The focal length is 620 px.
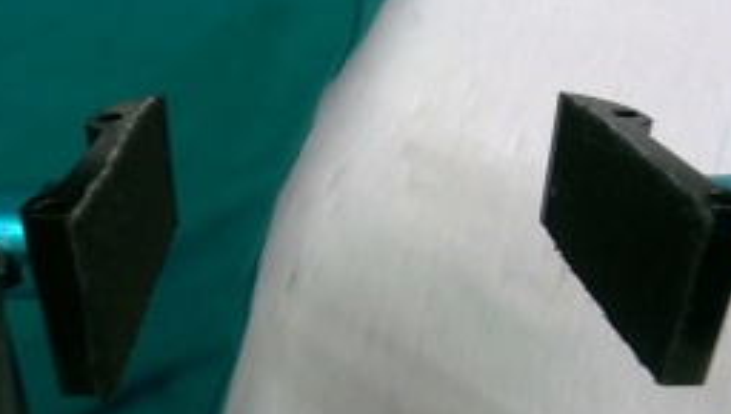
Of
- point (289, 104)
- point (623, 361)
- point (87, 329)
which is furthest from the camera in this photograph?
point (289, 104)

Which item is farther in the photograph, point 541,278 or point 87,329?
point 541,278

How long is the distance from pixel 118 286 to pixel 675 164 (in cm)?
7.5

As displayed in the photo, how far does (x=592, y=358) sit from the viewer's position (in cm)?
12.8

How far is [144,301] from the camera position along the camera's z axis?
91 mm

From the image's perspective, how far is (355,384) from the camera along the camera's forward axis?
12.8 centimetres

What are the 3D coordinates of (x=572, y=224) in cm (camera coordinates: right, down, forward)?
(3.3, 0.3, 10.4)

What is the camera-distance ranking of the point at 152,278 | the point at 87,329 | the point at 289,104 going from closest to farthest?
the point at 87,329, the point at 152,278, the point at 289,104

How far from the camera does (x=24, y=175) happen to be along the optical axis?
0.15 meters

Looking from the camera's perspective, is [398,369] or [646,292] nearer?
[646,292]

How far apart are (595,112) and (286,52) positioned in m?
0.09

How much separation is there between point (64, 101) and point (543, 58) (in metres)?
0.13

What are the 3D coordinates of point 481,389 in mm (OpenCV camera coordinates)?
(22, 36, 127)

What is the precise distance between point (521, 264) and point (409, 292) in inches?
0.97

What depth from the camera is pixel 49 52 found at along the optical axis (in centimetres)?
17.2

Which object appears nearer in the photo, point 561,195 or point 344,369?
point 561,195

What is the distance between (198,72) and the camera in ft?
0.54

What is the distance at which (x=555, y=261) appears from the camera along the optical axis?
0.14 meters

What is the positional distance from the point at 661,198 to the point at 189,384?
0.10 m

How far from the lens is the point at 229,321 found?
0.436ft

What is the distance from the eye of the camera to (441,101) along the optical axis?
160mm

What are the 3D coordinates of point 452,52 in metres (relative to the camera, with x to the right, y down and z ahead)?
(0.023, -0.041, 0.167)
